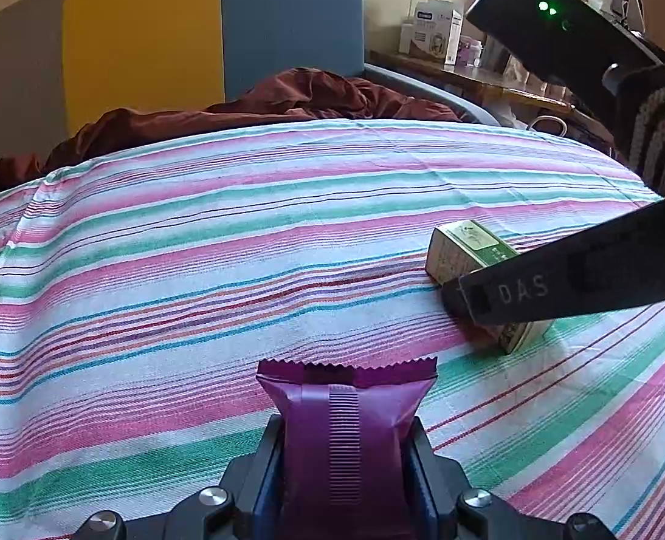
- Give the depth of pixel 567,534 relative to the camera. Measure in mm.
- 50 millimetres
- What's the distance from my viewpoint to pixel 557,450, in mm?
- 115 millimetres
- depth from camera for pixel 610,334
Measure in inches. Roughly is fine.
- 7 inches
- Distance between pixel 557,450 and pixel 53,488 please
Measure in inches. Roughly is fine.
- 8 inches
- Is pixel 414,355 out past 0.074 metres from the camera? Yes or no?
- yes
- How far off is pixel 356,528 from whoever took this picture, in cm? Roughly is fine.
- 8 centimetres
